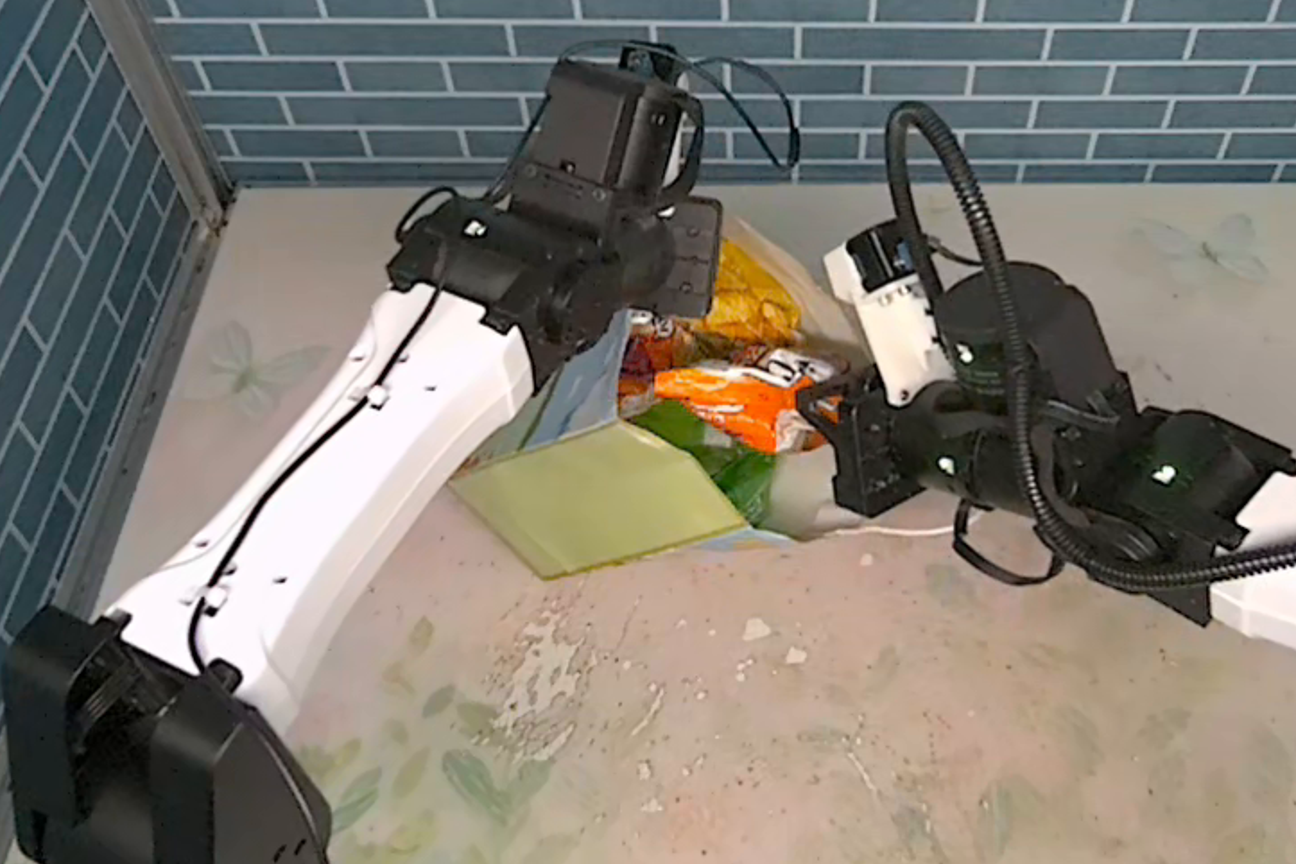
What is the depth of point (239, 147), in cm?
126.2
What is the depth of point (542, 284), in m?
0.557
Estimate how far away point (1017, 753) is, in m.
0.905
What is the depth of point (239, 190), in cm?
127.8
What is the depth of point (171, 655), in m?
0.447
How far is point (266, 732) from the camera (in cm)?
44.3
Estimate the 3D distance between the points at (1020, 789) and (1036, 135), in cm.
59.9
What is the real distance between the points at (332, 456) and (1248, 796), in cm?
67.0
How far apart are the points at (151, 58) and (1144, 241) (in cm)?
89.6
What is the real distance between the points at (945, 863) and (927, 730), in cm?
8.9
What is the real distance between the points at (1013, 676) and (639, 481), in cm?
33.7
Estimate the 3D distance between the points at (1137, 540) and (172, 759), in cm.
37.6
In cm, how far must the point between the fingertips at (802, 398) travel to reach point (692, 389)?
6.6
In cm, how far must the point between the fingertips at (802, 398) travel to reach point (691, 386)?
6.7
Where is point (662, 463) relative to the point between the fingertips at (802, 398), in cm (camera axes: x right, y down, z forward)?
-8.2, 3.7, -0.7
